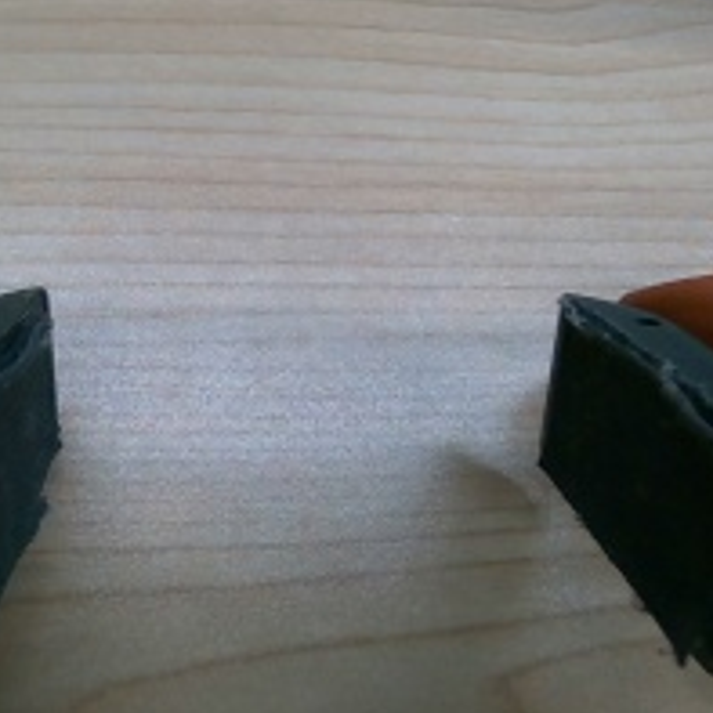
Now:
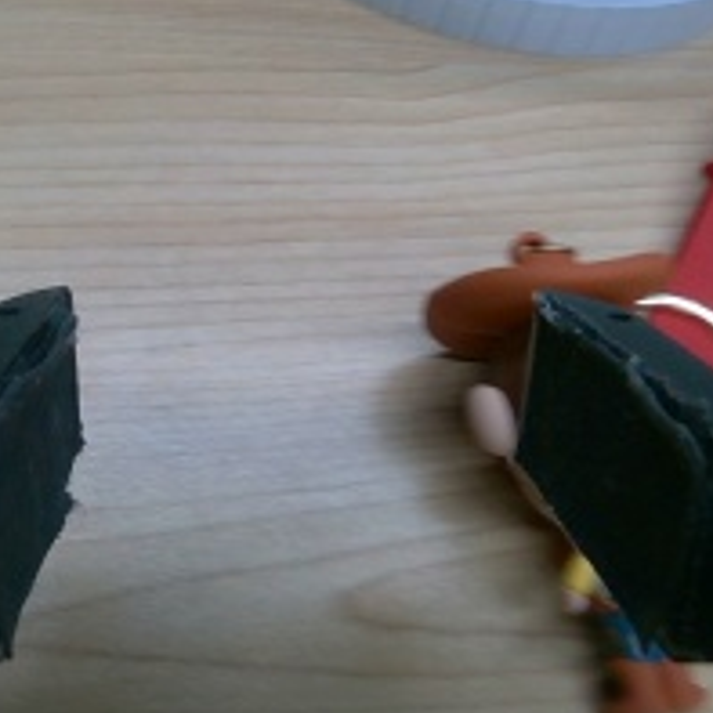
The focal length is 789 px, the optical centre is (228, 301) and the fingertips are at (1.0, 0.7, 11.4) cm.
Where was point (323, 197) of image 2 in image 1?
[462, 160]
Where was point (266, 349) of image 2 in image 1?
[394, 348]
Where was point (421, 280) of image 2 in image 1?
[583, 271]
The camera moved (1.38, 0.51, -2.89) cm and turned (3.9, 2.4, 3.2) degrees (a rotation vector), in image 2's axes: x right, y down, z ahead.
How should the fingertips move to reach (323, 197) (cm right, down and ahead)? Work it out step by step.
In image 1: (462, 160)
Lens distortion: small
Corrected for the turn = (462, 160) rotated by (-3.9, -2.4, -3.2) degrees = (418, 204)
Parallax in x = 418 - 323 = 95 px
Pixels from centre = 418 - 228 = 190 px
Depth = (focal length × move right - pixels from centre × move ahead) / parallax = (789 × 1.38 - 190 × (-2.89)) / 95 = (1088.82 - (-549.1)) / 95 = 1637.92 / 95 = 17.2 cm
Right of the camera = (x - centre x) × depth / focal length = (323 - 228) × 17.2 / 789 = 2.1 cm
Down from the camera = (y - centre y) × depth / focal length = (197 - 301) × 17.2 / 789 = -2.3 cm
From the fingertips = (right, down, depth) - fingertips = (2.1, -2.3, 17.2) - (1.0, 0.7, 11.4) = (1.1, -3.0, 5.8) cm
Between the fingers? no
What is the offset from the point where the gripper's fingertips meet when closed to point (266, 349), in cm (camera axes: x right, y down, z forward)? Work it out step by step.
In image 1: (394, 348)
Lens distortion: small
Corrected for the turn = (394, 348) rotated by (-3.9, -2.4, -3.2) degrees = (365, 393)
Parallax in x = 365 - 266 = 99 px
Pixels from centre = 365 - 228 = 137 px
Depth = (focal length × move right - pixels from centre × move ahead) / parallax = (789 × 1.38 - 137 × (-2.89)) / 99 = (1088.82 - (-395.93)) / 99 = 1484.75 / 99 = 15.0 cm
Right of the camera = (x - centre x) × depth / focal length = (266 - 228) × 15.0 / 789 = 0.7 cm
Down from the camera = (y - centre y) × depth / focal length = (349 - 301) × 15.0 / 789 = 0.9 cm
From the fingertips = (right, down, depth) - fingertips = (0.7, 0.9, 15.0) - (1.0, 0.7, 11.4) = (-0.3, 0.2, 3.6) cm
Between the fingers? no
